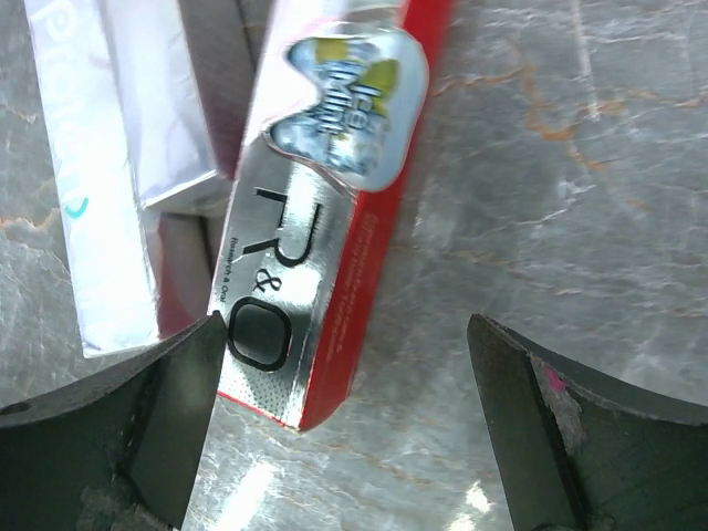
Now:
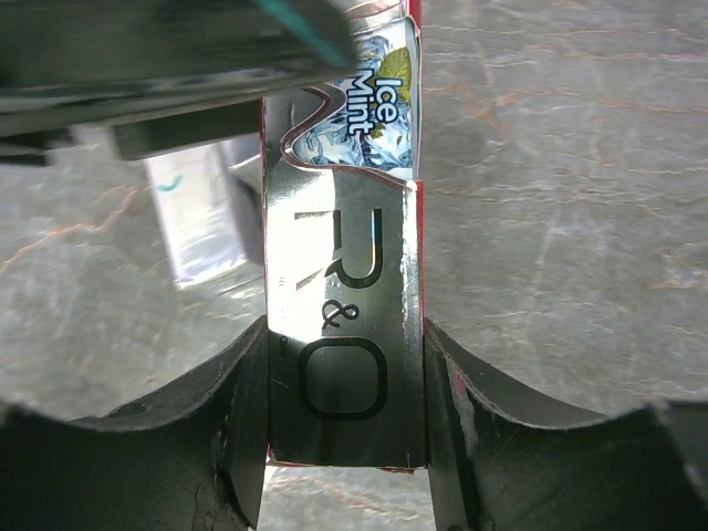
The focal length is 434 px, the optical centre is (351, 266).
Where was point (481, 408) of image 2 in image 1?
on the gripper
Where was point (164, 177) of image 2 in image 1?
[71, 197]
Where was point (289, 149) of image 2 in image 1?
moved
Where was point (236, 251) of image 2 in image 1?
[148, 322]
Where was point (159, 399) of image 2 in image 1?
on the gripper
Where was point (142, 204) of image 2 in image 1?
hidden
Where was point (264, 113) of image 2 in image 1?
moved
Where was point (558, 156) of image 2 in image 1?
[683, 228]
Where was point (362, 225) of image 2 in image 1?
moved
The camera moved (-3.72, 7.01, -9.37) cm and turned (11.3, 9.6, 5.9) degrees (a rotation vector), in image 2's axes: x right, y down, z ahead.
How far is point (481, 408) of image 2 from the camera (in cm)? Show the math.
Same point in image 1: it moves with the camera, so can't triangulate
Depth by eye ≈ 7.3 cm
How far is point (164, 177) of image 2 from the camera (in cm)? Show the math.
Same point in image 1: (71, 197)
Lens distortion: small
Without the rotation = (71, 197) rotated by (-11.3, -9.6, -5.9) degrees = (-46, 317)
Parallax in x = -46 - 164 = -210 px
Pixels from centre = -46 - 351 = -397 px
Depth = (focal length * move right - pixels from centre * move ahead) / parallax = (434 * (-3.72) - (-397) * (-9.37)) / (-210) = (-1614.48 - 3719.89) / (-210) = -5334.37 / (-210) = 25.4 cm
